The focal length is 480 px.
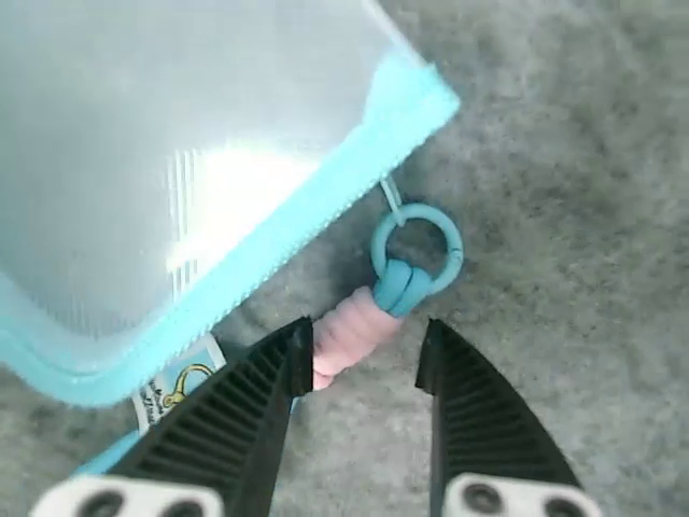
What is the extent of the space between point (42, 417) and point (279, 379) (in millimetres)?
94

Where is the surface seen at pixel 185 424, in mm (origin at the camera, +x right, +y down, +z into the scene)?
(-31, 31, 90)

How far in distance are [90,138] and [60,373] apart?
6.9 cm

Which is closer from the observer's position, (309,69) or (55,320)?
(309,69)

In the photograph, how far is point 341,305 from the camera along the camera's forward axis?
0.130 metres

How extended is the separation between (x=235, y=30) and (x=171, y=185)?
0.141 feet

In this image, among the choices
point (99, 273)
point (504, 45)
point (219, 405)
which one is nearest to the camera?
point (219, 405)

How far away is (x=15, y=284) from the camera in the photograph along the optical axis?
5.59 inches

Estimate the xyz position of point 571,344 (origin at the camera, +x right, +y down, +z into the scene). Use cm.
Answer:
(5.8, 2.3, 13.1)

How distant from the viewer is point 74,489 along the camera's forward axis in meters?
0.072

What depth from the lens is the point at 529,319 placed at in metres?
0.131

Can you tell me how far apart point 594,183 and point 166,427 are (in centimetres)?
11.2

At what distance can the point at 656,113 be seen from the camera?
4.62 inches

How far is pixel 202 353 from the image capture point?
5.52 inches

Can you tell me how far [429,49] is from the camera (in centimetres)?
11.8

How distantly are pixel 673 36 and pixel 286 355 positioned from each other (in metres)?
0.118

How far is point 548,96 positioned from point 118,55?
10.9 cm

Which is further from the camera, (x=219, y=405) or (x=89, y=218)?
(x=89, y=218)

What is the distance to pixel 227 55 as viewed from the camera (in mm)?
122

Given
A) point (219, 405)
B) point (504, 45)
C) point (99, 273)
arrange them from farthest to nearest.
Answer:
point (99, 273)
point (504, 45)
point (219, 405)

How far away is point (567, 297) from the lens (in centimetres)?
12.9

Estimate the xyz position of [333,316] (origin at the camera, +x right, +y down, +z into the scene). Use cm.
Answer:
(-0.6, 1.5, 13.0)
